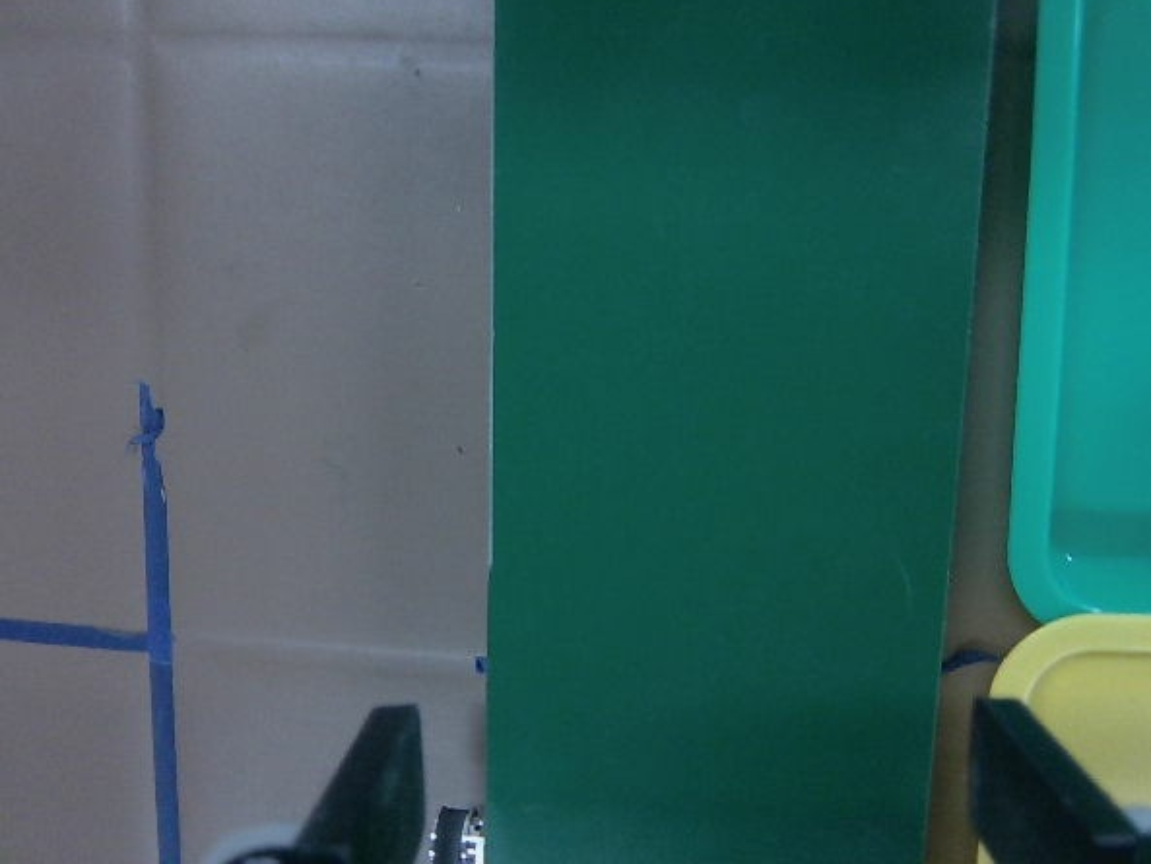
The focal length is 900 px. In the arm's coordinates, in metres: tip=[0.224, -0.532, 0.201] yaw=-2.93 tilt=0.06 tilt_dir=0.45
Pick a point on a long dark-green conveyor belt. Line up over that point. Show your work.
Long dark-green conveyor belt: pixel (740, 117)
Going straight down, the gripper lands at: (686, 537)
Error right in the picture ≈ 0.018 m
Error up in the picture ≈ 0.130 m
Picture right, in the arm's axes = (cos(yaw), sin(yaw)) = (cos(-2.93), sin(-2.93)) = (-0.978, -0.210)
Picture up, in the arm's axes = (-sin(yaw), cos(yaw)) = (0.210, -0.978)
Move = error right * picture right + error up * picture up = 0.018 * (-0.978, -0.210) + 0.130 * (0.210, -0.978) = (0.010, -0.131) m
New position = tip + move = (0.224, -0.532) + (0.010, -0.131) = (0.234, -0.663) m
Distance to move = sqrt(0.010^2 + (-0.131)^2) = 0.131 m
Already lined up (within 0.02 m)? 0.131 >= 0.02, so no
